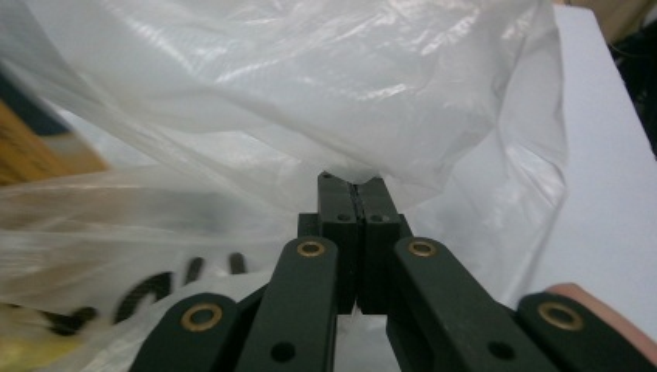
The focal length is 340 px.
The spot at [323, 217] sits 3.2 in from the camera.
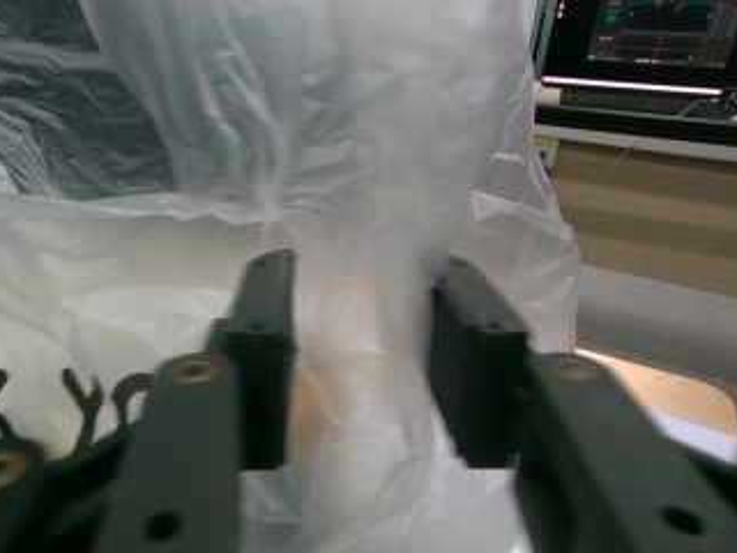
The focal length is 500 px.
The spot at [150, 438] sits 2.2 in from the camera.
